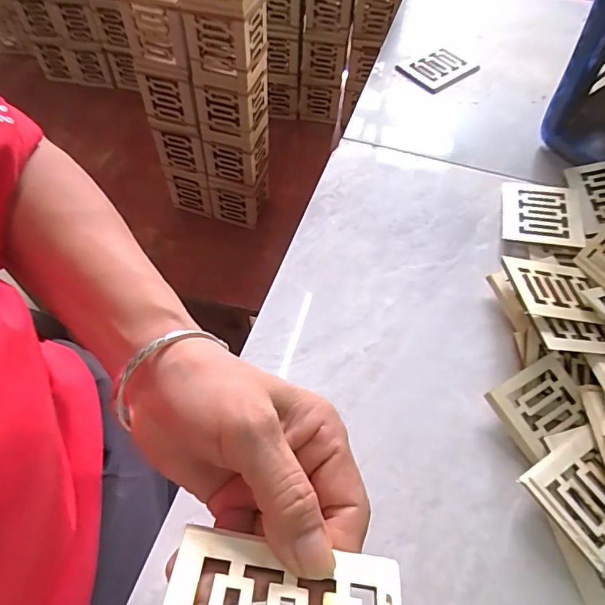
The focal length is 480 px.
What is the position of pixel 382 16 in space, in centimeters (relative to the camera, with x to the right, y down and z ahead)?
(12.0, -43.0, 72.4)

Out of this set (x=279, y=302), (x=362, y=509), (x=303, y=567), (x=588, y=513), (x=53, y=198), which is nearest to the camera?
(x=303, y=567)

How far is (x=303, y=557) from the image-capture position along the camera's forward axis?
0.17m

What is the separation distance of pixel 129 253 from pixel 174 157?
0.45 m

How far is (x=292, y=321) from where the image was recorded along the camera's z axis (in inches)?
15.32

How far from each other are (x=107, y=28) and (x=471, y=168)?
0.69 meters

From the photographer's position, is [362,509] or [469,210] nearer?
[362,509]

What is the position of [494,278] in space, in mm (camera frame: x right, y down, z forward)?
(159, -20, 401)

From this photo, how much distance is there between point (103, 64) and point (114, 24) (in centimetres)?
10.1

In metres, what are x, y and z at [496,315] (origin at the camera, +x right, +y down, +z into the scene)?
(0.160, 0.011, 0.397)

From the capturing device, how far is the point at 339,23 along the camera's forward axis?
0.71 metres

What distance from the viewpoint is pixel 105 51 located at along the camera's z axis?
86.9 centimetres

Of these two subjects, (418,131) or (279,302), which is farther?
(418,131)

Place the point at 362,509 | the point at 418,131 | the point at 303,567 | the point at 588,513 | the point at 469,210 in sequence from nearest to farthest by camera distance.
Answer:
1. the point at 303,567
2. the point at 362,509
3. the point at 588,513
4. the point at 469,210
5. the point at 418,131

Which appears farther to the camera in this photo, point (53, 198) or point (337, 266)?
point (337, 266)

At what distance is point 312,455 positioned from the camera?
0.663 feet

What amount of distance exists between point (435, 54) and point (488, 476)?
0.48 meters

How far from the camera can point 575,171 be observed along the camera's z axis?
46.7cm

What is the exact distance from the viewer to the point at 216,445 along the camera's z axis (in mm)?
183

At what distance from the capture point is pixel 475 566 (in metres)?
0.30

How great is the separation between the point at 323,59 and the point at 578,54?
0.42 meters

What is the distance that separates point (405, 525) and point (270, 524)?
0.562 ft

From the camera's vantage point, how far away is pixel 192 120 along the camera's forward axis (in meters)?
0.61
